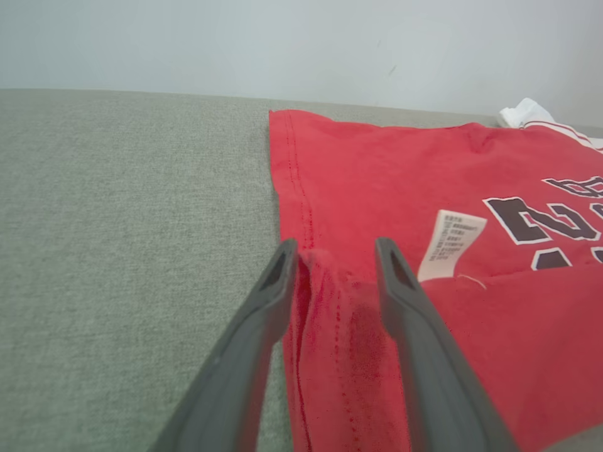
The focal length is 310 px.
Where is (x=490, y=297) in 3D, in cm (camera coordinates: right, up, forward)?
(9.6, -3.6, 14.5)

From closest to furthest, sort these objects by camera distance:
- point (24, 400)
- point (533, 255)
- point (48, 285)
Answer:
point (24, 400)
point (48, 285)
point (533, 255)

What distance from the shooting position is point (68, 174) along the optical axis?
192mm

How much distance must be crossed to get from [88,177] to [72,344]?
108 millimetres

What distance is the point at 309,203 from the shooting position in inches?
7.23

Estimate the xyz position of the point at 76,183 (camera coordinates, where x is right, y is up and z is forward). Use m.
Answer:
(-0.128, 0.024, 0.185)

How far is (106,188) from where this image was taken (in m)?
0.184

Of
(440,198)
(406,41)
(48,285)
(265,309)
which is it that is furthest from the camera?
(406,41)

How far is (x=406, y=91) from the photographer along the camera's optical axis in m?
0.526

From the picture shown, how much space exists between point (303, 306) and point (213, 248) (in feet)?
0.185

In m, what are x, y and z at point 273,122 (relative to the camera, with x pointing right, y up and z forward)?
(-0.021, 0.081, 0.248)

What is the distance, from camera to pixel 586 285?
15.4 centimetres

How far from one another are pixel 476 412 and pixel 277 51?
1.658ft

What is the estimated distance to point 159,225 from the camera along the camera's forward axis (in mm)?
165

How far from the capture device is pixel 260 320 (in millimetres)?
77

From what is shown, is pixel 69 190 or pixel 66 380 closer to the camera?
pixel 66 380

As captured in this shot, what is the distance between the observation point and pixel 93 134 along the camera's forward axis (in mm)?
229

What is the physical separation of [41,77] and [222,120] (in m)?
0.347

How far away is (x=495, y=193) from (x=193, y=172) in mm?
217

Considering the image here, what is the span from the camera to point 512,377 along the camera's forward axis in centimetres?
11.9

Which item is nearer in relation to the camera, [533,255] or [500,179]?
[533,255]

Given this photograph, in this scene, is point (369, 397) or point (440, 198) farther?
point (440, 198)

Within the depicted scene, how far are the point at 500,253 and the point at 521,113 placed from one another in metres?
0.257
